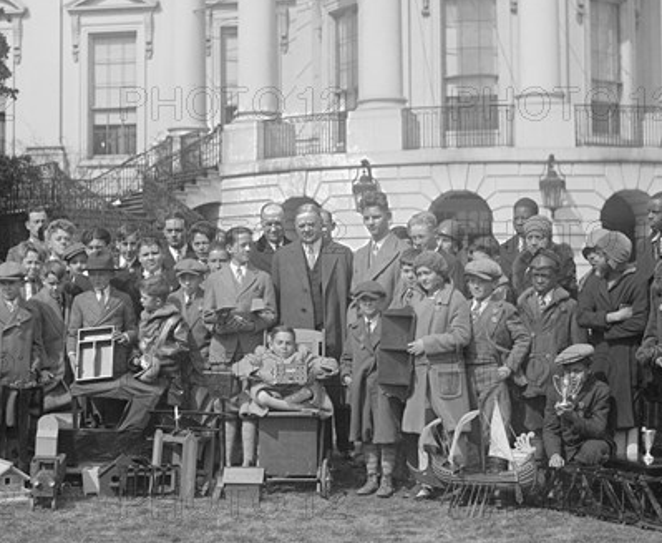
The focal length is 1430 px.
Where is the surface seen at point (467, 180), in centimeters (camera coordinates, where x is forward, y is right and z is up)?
(2741, 261, 175)

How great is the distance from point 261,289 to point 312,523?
8.84 feet

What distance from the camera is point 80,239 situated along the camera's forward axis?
47.4 ft

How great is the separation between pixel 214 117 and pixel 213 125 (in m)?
0.33

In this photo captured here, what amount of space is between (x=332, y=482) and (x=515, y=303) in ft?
7.29

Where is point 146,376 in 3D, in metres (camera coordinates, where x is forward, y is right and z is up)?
(11.79, -1.52, -0.87)

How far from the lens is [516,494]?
430 inches

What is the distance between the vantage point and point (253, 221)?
28540 mm

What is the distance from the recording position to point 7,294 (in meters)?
11.7

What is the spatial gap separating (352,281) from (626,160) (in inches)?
628

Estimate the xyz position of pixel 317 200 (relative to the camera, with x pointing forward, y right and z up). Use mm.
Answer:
(28008, -261, 1402)

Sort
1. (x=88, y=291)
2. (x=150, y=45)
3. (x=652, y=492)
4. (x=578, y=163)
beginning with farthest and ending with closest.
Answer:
1. (x=150, y=45)
2. (x=578, y=163)
3. (x=88, y=291)
4. (x=652, y=492)

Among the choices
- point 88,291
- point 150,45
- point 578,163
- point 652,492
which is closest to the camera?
point 652,492

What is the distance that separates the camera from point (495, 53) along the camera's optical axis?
30896mm

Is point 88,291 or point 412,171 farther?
point 412,171

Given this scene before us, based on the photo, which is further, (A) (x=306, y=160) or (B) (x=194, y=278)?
(A) (x=306, y=160)

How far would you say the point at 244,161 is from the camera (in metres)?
29.3

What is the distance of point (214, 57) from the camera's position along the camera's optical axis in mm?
34617

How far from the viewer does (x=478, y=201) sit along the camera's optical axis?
28525 mm

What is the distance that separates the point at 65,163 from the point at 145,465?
77.1 ft

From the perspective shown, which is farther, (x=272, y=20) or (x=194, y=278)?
(x=272, y=20)

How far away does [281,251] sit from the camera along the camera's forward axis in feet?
42.4

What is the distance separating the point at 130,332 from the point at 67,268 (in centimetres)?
137
